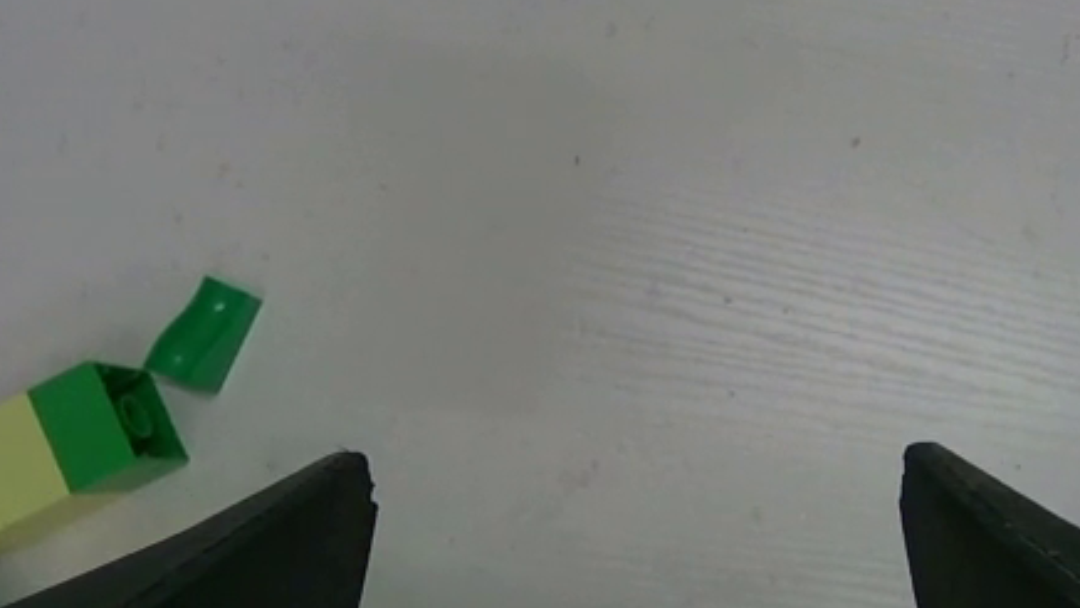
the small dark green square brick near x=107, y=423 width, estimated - 33 mm
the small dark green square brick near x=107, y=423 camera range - 264 mm
